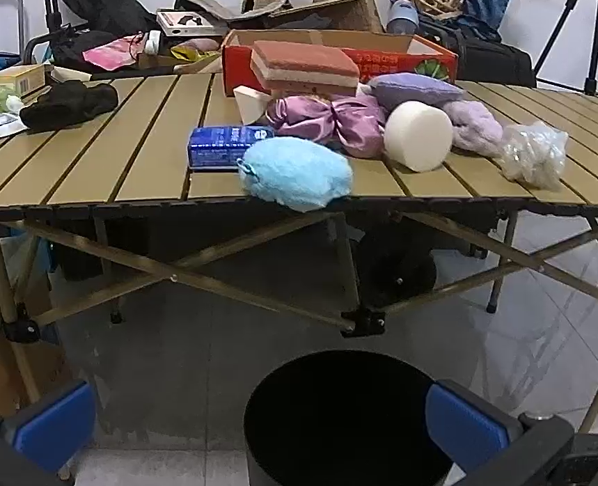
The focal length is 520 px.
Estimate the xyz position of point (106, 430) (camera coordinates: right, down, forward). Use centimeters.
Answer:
(-31.1, 30.6, 76.7)

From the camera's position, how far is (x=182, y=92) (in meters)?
0.71

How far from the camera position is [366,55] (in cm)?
65.8

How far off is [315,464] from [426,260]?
1.727 feet

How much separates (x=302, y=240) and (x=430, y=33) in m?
0.61

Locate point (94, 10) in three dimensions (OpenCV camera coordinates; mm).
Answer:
(-499, -586, 1132)

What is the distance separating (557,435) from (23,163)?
51.3 centimetres

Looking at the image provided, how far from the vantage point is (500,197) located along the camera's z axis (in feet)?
1.33

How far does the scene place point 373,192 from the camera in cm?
40.3

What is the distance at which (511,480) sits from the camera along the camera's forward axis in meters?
0.07

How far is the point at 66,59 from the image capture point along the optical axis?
91.1 centimetres

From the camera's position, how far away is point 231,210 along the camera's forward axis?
0.39m

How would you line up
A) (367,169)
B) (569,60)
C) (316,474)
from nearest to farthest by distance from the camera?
(367,169) < (316,474) < (569,60)

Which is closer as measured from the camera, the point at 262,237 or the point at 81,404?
the point at 81,404

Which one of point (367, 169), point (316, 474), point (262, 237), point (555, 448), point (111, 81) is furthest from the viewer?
point (111, 81)

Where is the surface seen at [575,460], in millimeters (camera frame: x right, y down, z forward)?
(52, 39, 80)

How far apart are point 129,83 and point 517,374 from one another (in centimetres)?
86.6

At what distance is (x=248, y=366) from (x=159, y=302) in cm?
27.8

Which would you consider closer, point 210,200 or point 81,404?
point 81,404

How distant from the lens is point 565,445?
0.08m

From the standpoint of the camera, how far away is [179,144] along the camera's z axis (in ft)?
1.65

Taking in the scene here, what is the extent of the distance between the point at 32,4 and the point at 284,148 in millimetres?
1245

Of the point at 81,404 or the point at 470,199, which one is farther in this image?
the point at 470,199
